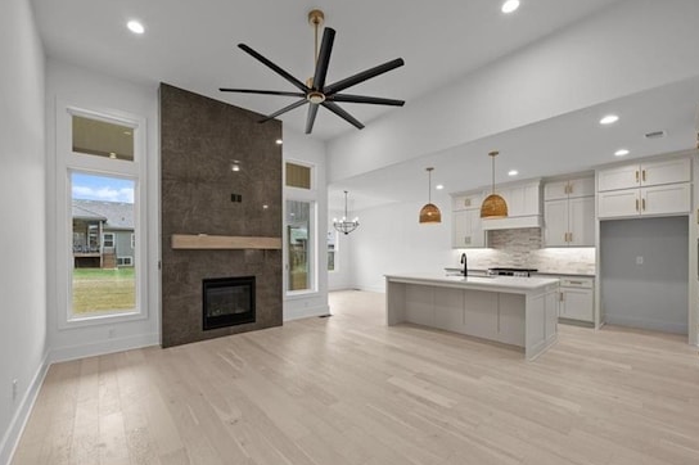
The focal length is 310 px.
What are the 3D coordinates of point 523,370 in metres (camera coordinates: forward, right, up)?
(3.40, 1.88, -1.51)

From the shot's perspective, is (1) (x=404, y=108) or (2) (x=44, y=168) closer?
(2) (x=44, y=168)

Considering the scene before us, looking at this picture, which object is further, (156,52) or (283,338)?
(283,338)

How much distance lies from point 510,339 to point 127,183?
567cm

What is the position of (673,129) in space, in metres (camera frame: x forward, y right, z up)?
(3.87, 3.73, 1.18)

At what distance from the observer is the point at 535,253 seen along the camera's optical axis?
6.58 meters

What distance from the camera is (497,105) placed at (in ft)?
12.6

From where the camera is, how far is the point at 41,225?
3.23 metres

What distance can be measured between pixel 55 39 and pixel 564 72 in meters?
5.37

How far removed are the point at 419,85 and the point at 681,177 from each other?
4130 millimetres

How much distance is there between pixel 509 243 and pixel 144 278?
22.9 ft

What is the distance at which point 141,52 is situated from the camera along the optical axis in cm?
358

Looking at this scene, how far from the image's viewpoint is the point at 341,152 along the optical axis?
20.1 ft

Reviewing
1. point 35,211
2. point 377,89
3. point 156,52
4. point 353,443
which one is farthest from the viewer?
point 377,89

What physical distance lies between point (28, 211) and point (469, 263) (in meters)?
7.80

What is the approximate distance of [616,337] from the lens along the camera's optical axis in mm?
4853

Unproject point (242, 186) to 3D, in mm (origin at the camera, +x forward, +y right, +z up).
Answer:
(5052, -1776, 731)

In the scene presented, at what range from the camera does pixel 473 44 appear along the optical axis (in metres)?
3.56

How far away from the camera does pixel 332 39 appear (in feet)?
7.73

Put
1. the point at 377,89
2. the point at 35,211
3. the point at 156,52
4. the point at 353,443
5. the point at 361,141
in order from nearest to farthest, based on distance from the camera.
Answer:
the point at 353,443 < the point at 35,211 < the point at 156,52 < the point at 377,89 < the point at 361,141

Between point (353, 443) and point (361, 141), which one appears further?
point (361, 141)

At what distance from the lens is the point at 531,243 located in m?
6.68

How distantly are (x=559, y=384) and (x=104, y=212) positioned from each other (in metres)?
5.68
